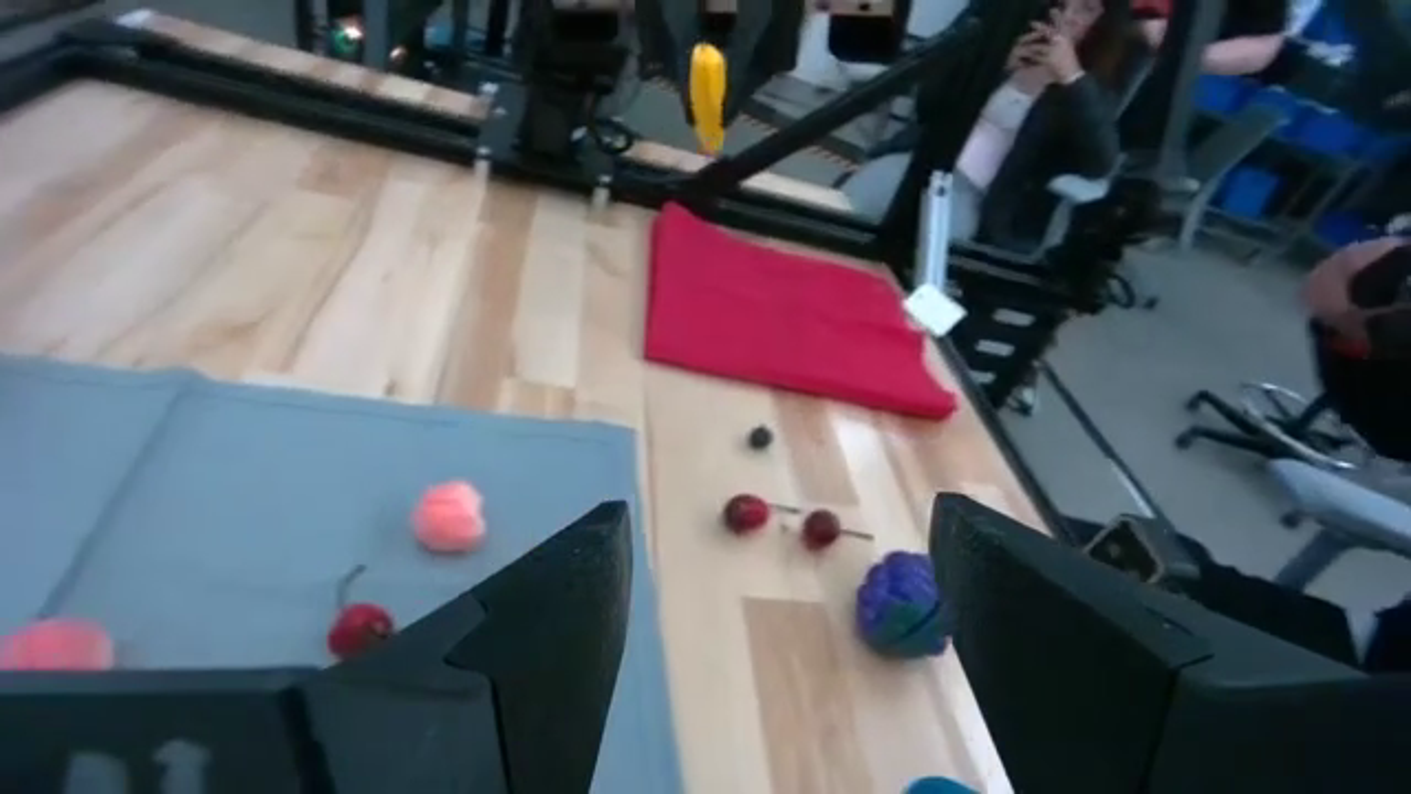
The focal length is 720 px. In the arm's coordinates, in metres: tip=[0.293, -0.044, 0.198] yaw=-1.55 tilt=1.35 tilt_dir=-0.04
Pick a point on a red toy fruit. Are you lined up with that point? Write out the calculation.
Red toy fruit: at (364, 625)
Going straight down, the gripper lands: below the image
Error right in the image ~ -0.095 m
Error up in the image ~ 0.099 m
Image right, in the arm's axes = (cos(yaw), sin(yaw)) = (cos(-1.55), sin(-1.55)) = (0.021, -1.000)
Image up, in the arm's axes = (-sin(yaw), cos(yaw)) = (1.000, 0.021)
Move = error right * image right + error up * image up = -0.095 * (0.021, -1.000) + 0.099 * (1.000, 0.021) = (0.097, 0.097) m
New position = tip + move = (0.293, -0.044) + (0.097, 0.097) = (0.390, 0.053) m
Distance to move = sqrt(0.097**2 + 0.097**2) = 0.137 m
Lined up (within 0.02 m)? 0.137 >= 0.02, so no
